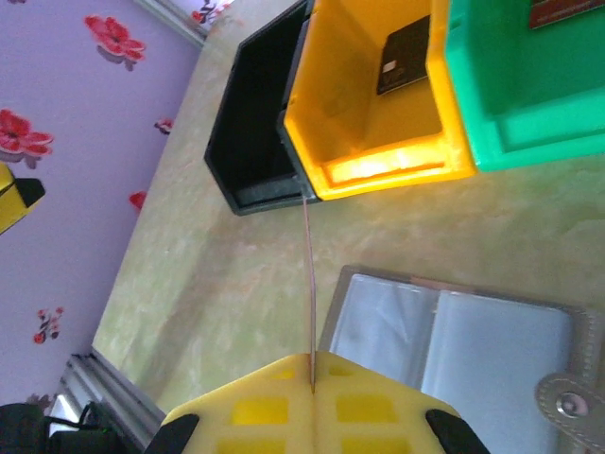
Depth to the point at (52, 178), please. About 670 mm
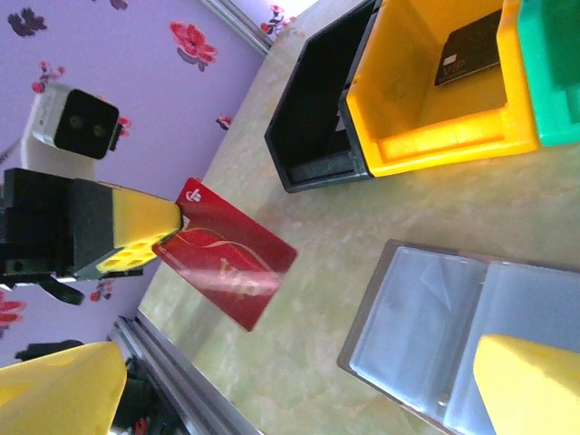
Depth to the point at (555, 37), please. About 181 mm
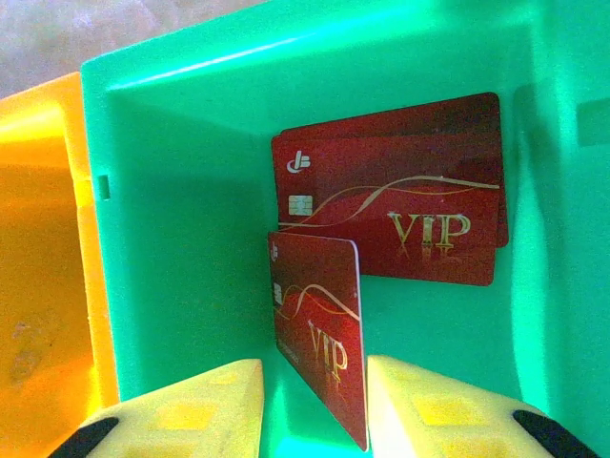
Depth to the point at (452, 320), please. About 139 mm
